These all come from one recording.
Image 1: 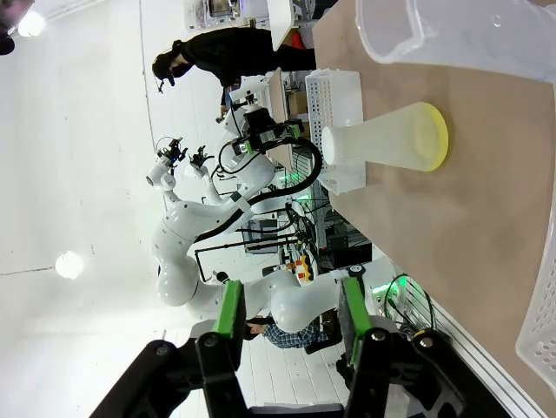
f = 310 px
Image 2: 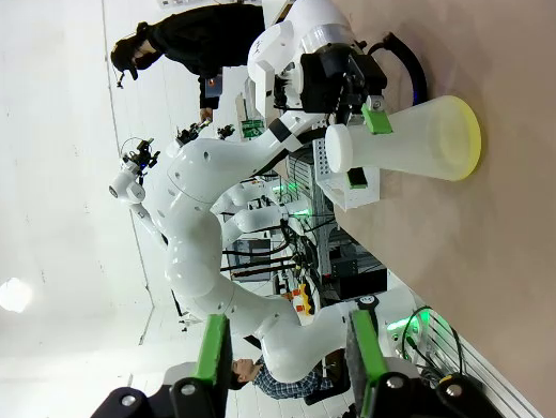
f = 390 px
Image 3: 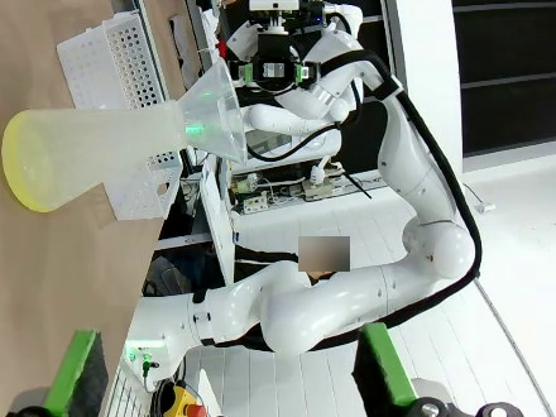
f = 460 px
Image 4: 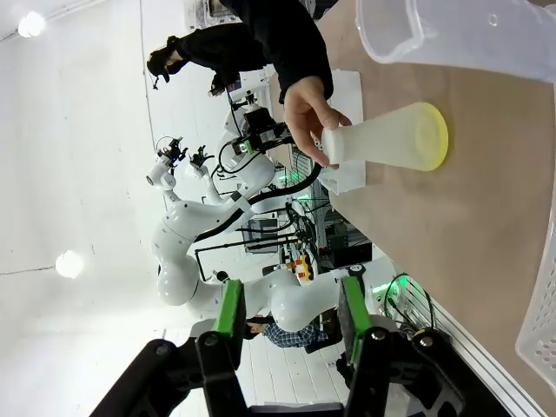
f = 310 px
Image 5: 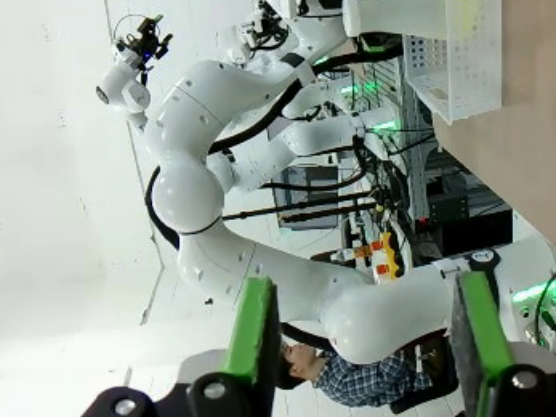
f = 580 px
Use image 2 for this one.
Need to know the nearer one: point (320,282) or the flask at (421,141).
The flask at (421,141)
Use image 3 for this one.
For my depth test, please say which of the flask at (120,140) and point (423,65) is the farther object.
Point (423,65)
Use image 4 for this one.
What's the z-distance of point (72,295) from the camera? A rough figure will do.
462 centimeters
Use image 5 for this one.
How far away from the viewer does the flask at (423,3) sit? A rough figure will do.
69 centimeters
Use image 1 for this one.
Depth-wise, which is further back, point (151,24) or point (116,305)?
Point (116,305)
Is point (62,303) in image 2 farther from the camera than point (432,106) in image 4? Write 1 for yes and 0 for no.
1
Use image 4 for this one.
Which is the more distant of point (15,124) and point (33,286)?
Point (33,286)
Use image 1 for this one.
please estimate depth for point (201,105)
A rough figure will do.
408 centimeters
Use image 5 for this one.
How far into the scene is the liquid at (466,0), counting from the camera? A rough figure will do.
63 centimeters
